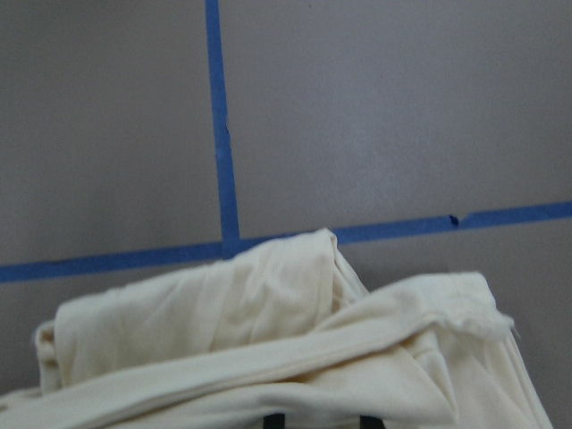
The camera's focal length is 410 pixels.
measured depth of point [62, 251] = 0.231 m.
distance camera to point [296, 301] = 0.202 m.
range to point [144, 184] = 0.249 m.
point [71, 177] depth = 0.251 m.
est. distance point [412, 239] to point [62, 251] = 0.197 m.
